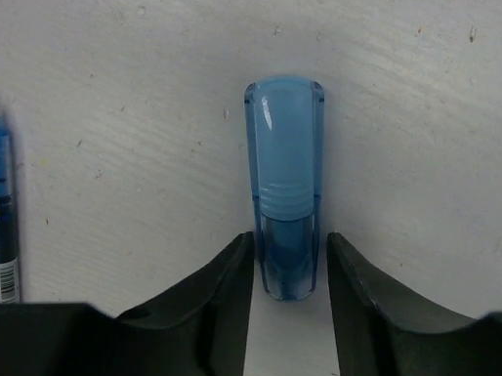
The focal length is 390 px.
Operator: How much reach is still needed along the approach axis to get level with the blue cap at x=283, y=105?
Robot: 0.015 metres
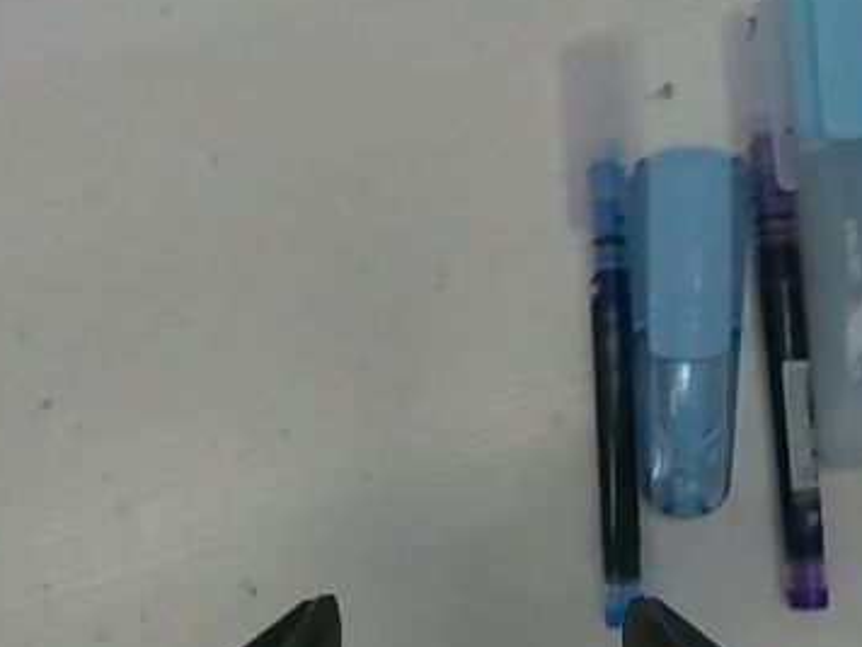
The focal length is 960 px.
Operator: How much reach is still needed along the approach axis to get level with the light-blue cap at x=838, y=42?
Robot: 0.126 metres
